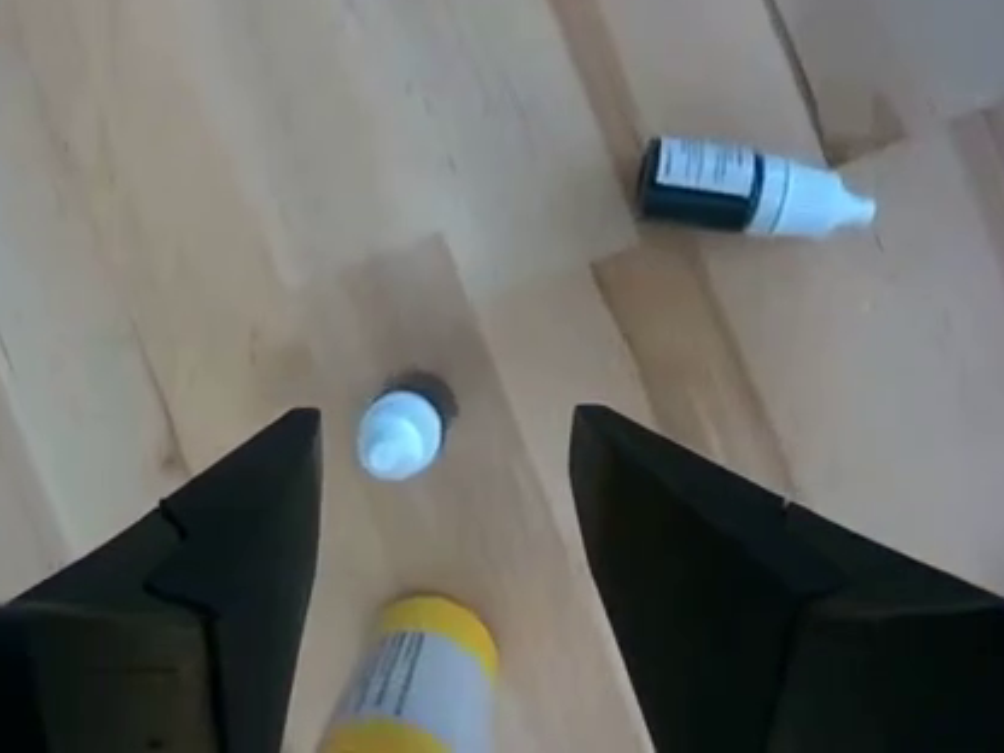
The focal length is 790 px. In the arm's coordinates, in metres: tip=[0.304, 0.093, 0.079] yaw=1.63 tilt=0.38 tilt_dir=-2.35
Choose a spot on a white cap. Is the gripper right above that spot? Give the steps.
White cap: at (399, 438)
Where the gripper would land: (525, 365)
Offset right in the image ≈ -0.022 m
Offset up in the image ≈ -0.011 m
Image right, in the arm's axes = (cos(yaw), sin(yaw)) = (cos(1.63), sin(1.63)) = (-0.059, 0.998)
Image up, in the arm's axes = (-sin(yaw), cos(yaw)) = (-0.998, -0.059)
Move = offset right × image right + offset up × image up = -0.022 × (-0.059, 0.998) + (-0.011) × (-0.998, -0.059) = (0.012, -0.021) m
Goal = tip + move = (0.304, 0.093) + (0.012, -0.021) = (0.316, 0.072) m
Length of the move = √(0.012² + (-0.021)²) = 0.024 m
Lined up (within 0.02 m)? 0.024 ≥ 0.02, so no
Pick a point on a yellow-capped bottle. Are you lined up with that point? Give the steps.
Yellow-capped bottle: at (406, 681)
Where the gripper would land: (525, 365)
Offset right in the image ≈ -0.020 m
Offset up in the image ≈ -0.062 m
Image right, in the arm's axes = (cos(yaw), sin(yaw)) = (cos(1.63), sin(1.63)) = (-0.059, 0.998)
Image up, in the arm's axes = (-sin(yaw), cos(yaw)) = (-0.998, -0.059)
Move = offset right × image right + offset up × image up = -0.020 × (-0.059, 0.998) + (-0.062) × (-0.998, -0.059) = (0.063, -0.016) m
Goal = tip + move = (0.304, 0.093) + (0.063, -0.016) = (0.367, 0.077) m
Length of the move = √(0.063² + (-0.016)²) = 0.065 m
Lined up (within 0.02 m)? 0.065 ≥ 0.02, so no
